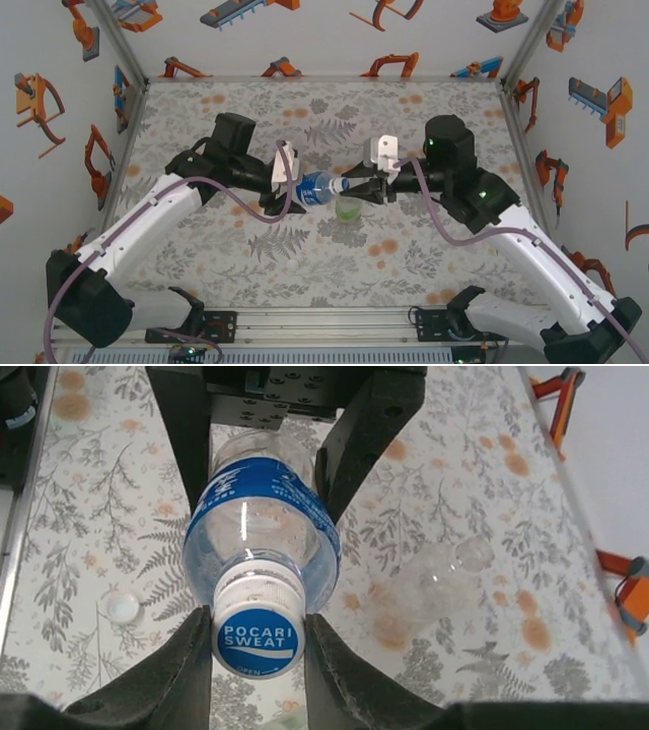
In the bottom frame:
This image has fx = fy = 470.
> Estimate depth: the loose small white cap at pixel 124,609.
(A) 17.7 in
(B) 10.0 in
A
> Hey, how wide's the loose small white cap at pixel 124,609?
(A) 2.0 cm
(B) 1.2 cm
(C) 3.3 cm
C
